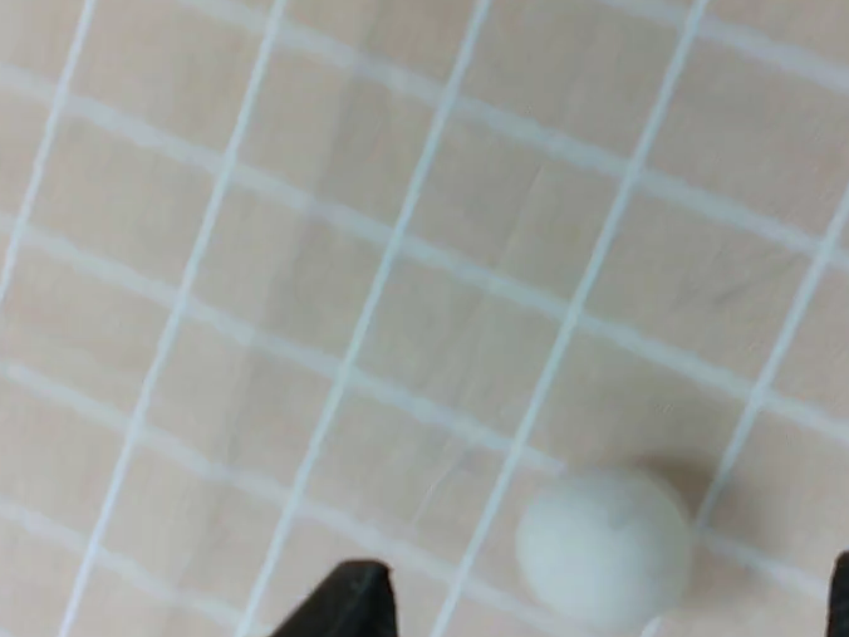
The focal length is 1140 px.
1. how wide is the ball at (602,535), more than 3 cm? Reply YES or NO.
YES
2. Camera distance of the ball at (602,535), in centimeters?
24.9 cm
